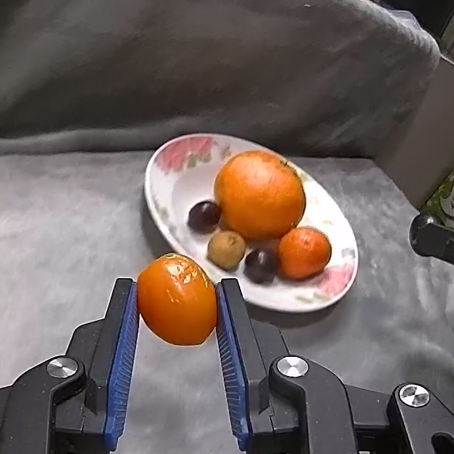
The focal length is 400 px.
Question: What's the range from the camera to the tangerine, in inches? A rough figure will do.
Answer: 4

Question: I need the width of the tangerine. (in inches) A rough figure will do.
Answer: 1

